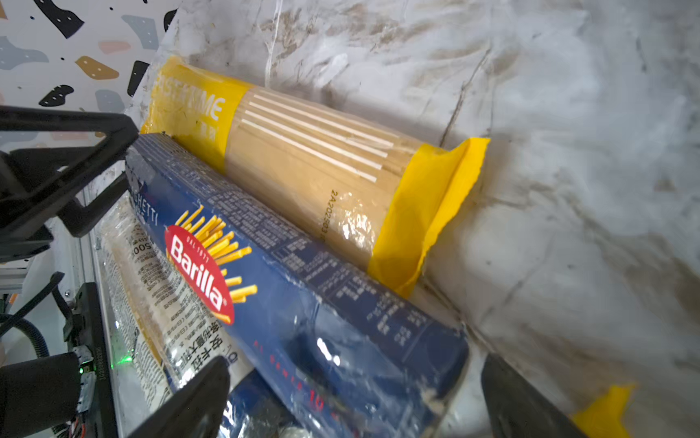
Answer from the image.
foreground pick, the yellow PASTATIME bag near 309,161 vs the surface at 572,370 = The surface at 572,370.
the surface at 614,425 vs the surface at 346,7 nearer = The surface at 614,425.
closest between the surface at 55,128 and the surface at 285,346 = The surface at 285,346.
